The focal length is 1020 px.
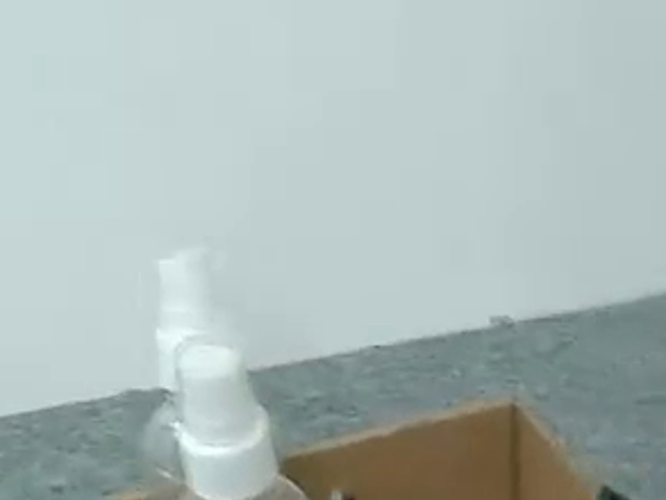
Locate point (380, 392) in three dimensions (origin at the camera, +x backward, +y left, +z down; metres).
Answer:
(-0.502, -0.023, 0.070)

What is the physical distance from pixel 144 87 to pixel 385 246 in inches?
5.43

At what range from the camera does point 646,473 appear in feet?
1.38

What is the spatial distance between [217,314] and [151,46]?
0.19 meters

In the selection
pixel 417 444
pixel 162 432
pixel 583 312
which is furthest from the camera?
pixel 583 312

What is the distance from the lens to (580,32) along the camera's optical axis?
0.50 meters

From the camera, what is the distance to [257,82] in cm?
47.7

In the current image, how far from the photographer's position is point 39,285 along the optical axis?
0.49 m

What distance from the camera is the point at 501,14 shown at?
489 mm

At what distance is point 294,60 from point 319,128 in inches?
1.32

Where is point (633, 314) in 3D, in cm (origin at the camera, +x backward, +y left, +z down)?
(-55.2, -16.6, 3.5)

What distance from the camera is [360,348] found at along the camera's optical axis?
54.3 cm

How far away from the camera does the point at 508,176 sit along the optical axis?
52.3cm

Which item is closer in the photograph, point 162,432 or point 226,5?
point 162,432

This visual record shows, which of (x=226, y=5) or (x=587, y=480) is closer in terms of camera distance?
(x=587, y=480)

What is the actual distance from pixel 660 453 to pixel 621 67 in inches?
7.80

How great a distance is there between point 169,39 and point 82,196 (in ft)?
0.26

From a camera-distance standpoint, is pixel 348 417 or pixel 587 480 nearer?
pixel 587 480

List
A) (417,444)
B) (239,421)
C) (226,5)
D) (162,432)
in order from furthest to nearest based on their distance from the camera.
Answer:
(226,5) > (417,444) > (162,432) > (239,421)

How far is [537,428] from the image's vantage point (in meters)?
0.37

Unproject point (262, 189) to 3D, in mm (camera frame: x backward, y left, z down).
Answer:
(-497, 33, -28)

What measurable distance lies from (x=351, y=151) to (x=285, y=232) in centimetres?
5.1

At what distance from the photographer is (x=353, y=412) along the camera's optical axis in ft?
1.60
